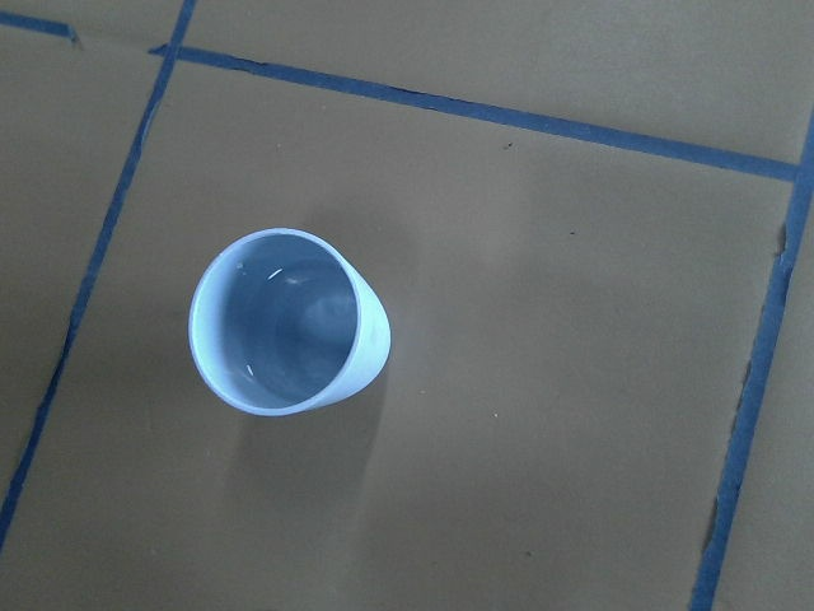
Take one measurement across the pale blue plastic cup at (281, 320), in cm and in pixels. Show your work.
True size ≈ 8.1 cm
Opposite edges: (241, 239), (324, 405)
Size in pixels = √((324 − 241)² + (405 − 239)²) = 186 px
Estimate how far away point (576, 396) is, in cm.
31.9
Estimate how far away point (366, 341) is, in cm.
25.1
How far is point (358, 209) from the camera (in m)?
0.358
